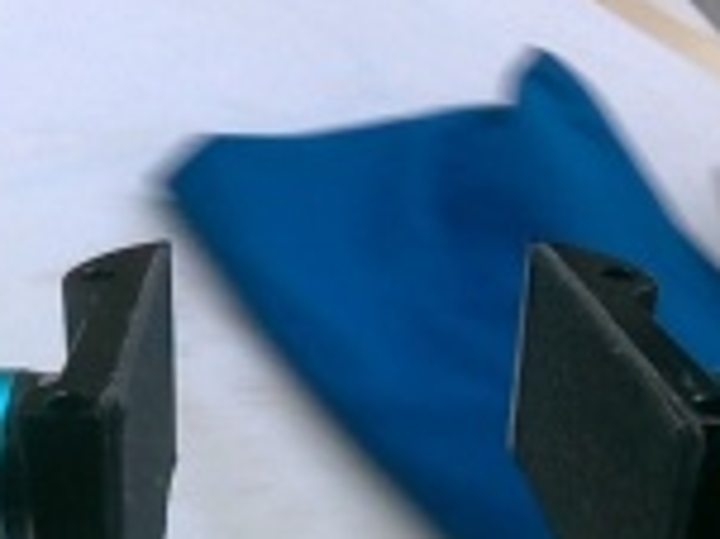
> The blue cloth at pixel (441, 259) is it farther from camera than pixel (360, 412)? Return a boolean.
True
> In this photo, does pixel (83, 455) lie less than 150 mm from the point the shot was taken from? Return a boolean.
True
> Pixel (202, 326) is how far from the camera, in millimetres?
Approximately 268 mm
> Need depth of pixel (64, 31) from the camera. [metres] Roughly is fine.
Approximately 0.38 m
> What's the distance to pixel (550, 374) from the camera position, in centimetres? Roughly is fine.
Approximately 11 cm
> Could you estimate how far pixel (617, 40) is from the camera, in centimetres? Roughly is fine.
Approximately 56 cm
